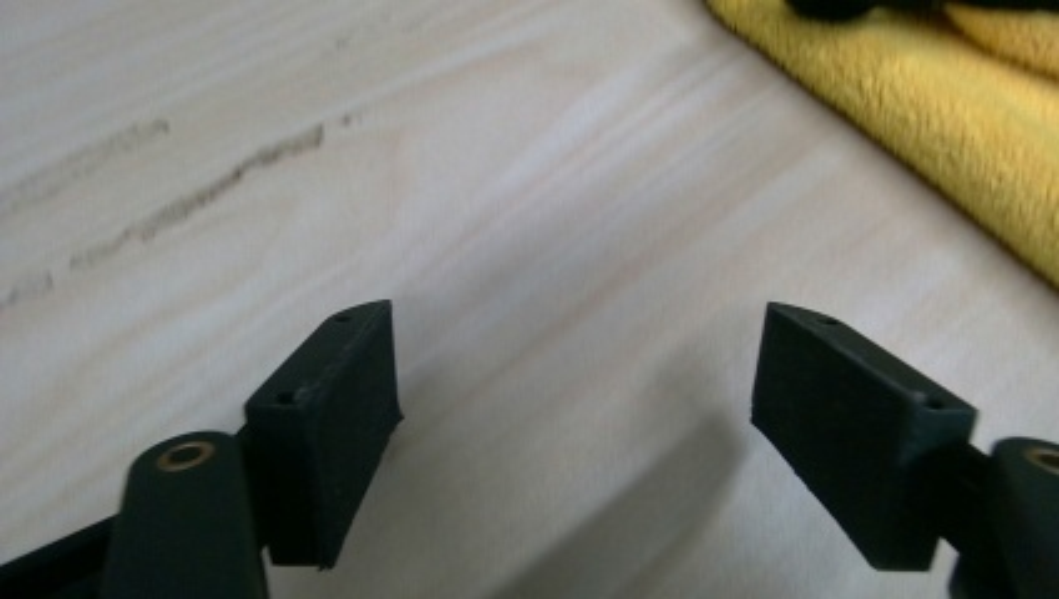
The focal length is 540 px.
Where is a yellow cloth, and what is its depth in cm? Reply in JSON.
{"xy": [957, 108], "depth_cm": 12.7}
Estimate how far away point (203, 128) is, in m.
0.13
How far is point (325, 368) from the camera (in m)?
0.07
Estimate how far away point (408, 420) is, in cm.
11.0
